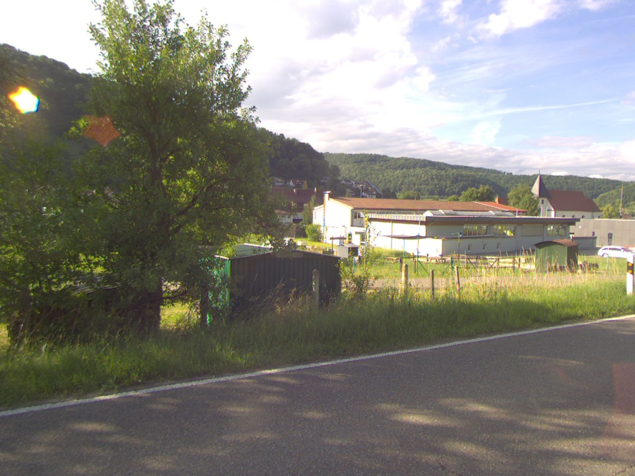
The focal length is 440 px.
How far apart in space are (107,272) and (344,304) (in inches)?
145

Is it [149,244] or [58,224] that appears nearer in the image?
[58,224]

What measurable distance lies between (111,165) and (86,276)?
6.66 ft

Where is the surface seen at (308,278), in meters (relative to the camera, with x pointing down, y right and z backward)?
(0.78, -0.18, -8.89)

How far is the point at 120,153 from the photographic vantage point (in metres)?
6.24

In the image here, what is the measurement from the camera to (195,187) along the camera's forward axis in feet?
25.8

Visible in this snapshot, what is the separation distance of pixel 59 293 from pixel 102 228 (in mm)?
1824

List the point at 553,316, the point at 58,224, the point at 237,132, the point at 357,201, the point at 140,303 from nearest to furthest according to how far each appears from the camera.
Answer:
the point at 58,224
the point at 237,132
the point at 140,303
the point at 553,316
the point at 357,201

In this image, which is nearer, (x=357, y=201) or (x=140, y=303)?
(x=140, y=303)

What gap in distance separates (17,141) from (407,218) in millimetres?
57456

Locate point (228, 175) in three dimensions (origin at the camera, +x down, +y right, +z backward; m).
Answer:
(-0.92, -1.36, -6.75)

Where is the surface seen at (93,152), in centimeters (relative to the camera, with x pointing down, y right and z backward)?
(-116, -316, -615)

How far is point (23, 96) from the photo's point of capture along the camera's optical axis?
242 inches

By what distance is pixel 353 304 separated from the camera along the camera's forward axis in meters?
7.90

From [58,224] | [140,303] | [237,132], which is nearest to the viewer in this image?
[58,224]

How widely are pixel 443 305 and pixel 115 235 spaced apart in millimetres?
4880

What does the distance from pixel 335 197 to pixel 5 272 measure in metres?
72.2

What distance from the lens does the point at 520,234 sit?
6785 centimetres

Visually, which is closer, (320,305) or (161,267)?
(161,267)

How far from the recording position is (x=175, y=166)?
22.3 ft

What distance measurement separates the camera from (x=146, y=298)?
6.94 metres

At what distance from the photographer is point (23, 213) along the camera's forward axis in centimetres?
622

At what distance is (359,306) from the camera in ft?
25.1
